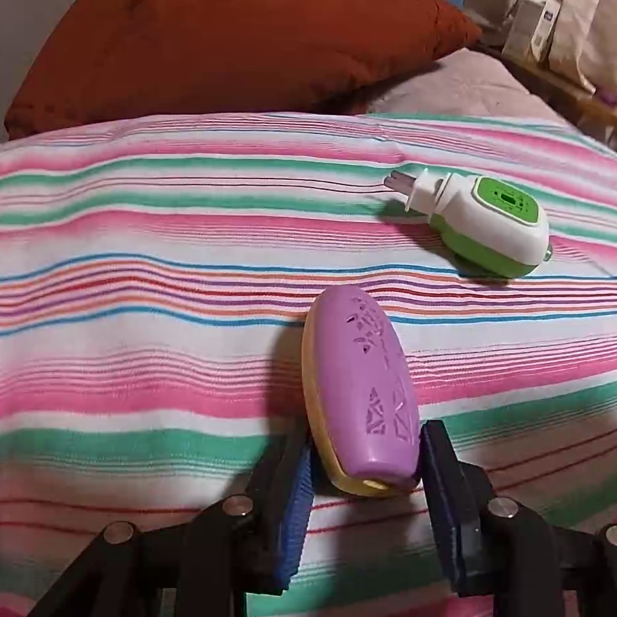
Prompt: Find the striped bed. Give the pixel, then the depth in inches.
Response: (116, 258), 5.9 inches

